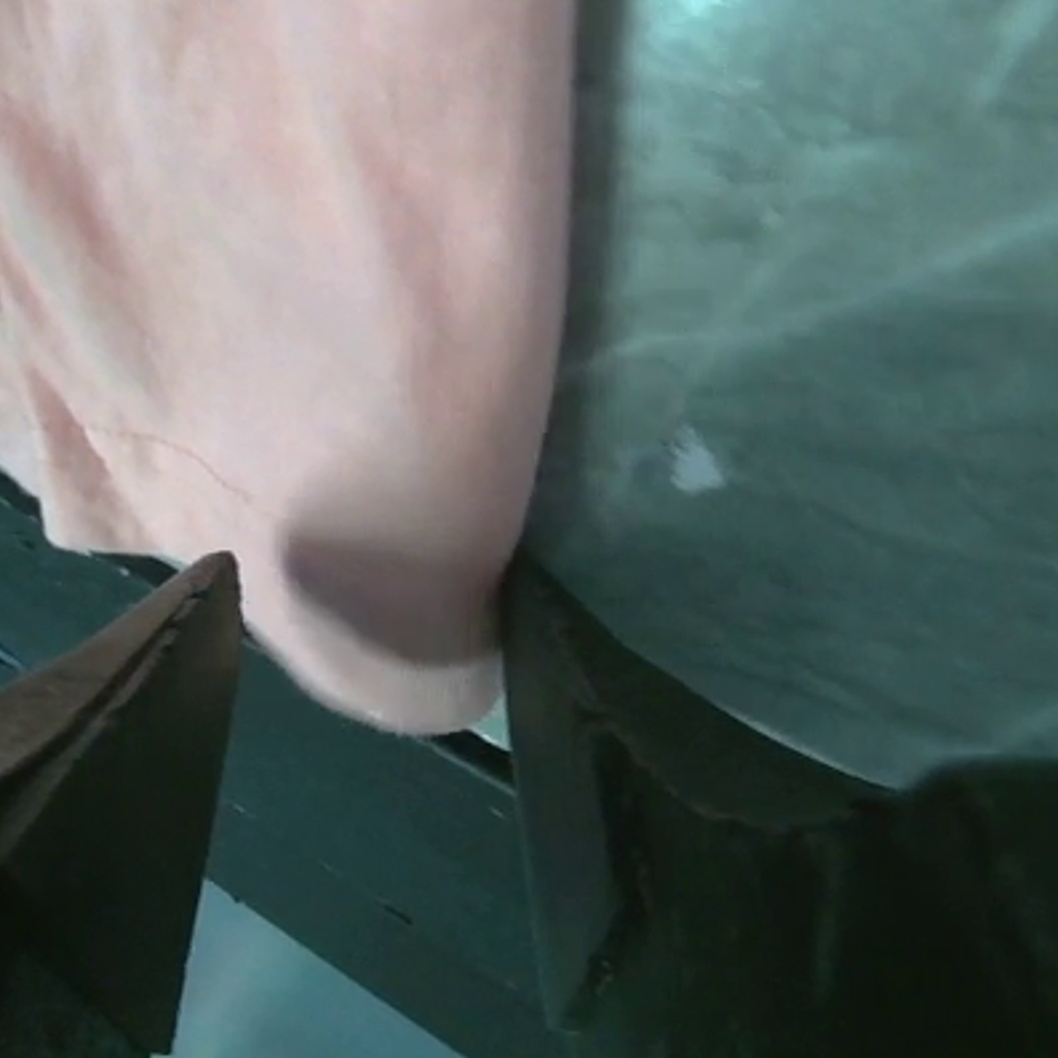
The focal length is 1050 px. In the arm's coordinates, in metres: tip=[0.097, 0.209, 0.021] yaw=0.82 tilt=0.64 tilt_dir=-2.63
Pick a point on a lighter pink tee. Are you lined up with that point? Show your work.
Lighter pink tee: at (126, 148)
Spot straight below the gripper: (368, 579)
Error right in the image ~ -0.036 m
Error up in the image ~ 0.055 m
Image right, in the arm's axes = (cos(yaw), sin(yaw)) = (cos(0.82), sin(0.82)) = (0.682, 0.731)
Image up, in the arm's axes = (-sin(yaw), cos(yaw)) = (-0.731, 0.682)
Move = error right * image right + error up * image up = -0.036 * (0.682, 0.731) + 0.055 * (-0.731, 0.682) = (-0.065, 0.011) m
New position = tip + move = (0.097, 0.209) + (-0.065, 0.011) = (0.032, 0.220) m
Length of the move = sqrt((-0.065)**2 + 0.011**2) = 0.066 m
Lined up (within 0.02 m)? 0.066 >= 0.02, so no
